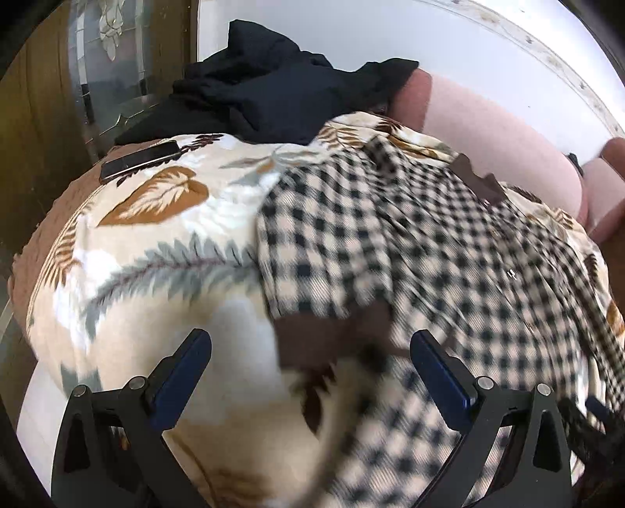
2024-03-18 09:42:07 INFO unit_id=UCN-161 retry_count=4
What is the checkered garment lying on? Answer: It is lying on a cream blanket with a leaf pattern.
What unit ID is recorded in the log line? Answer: The unit ID recorded is UCN-161.
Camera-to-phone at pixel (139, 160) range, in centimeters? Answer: 32.7
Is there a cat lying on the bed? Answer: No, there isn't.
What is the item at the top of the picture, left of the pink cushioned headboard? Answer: It is a crumpled black piece of clothing.
